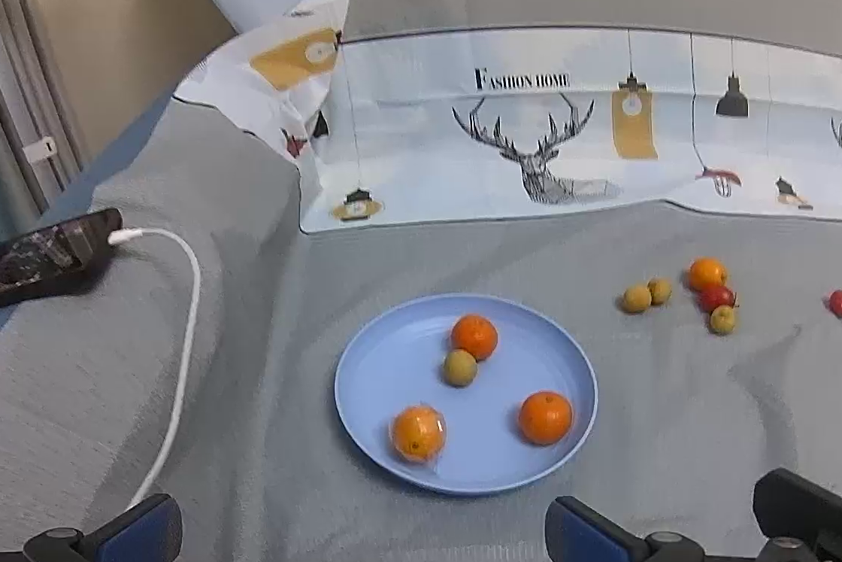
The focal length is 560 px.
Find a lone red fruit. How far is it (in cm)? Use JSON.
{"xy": [840, 302], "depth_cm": 44.1}
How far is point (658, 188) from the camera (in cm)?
61.4
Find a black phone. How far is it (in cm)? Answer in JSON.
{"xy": [22, 265], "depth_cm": 31.3}
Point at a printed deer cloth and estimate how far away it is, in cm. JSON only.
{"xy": [608, 149], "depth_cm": 67.5}
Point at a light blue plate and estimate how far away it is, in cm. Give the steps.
Position in the image: (374, 359)
Endpoints: (334, 395), (598, 395)
Apparent size = 598 - 334 = 264 px
Physical size ≈ 19.9 cm
Depth = focal length * physical size / apparent size = 560 * 19.9 / 264 = 42.2 cm
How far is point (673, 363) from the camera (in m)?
0.436
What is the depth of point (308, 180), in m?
0.660
